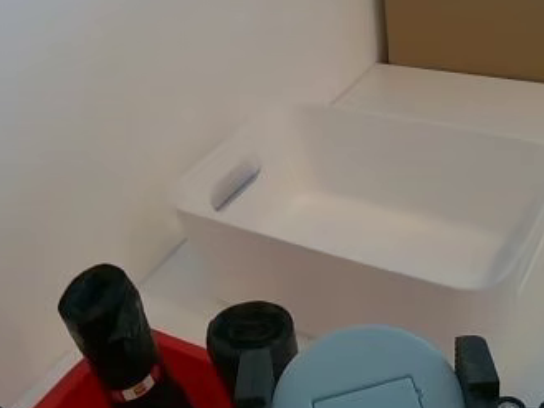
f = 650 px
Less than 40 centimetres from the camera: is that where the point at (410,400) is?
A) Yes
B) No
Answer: A)
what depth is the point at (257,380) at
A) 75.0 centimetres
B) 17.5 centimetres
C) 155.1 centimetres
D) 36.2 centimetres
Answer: B)
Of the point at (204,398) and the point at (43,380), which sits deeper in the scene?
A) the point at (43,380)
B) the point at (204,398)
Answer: A)
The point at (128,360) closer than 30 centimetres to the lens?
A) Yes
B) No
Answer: B)
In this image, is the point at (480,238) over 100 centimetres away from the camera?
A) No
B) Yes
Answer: A)
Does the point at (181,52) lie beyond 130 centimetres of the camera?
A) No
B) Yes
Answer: A)
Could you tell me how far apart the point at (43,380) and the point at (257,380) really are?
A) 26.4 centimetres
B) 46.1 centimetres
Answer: B)
